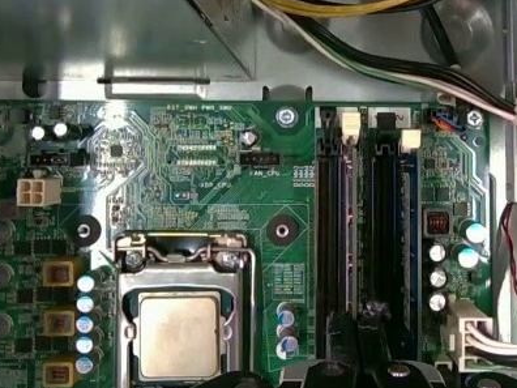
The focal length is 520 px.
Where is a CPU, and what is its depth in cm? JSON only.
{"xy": [178, 333], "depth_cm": 19.0}
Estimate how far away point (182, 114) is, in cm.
20.0
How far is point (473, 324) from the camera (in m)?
0.18
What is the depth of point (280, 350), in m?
0.20
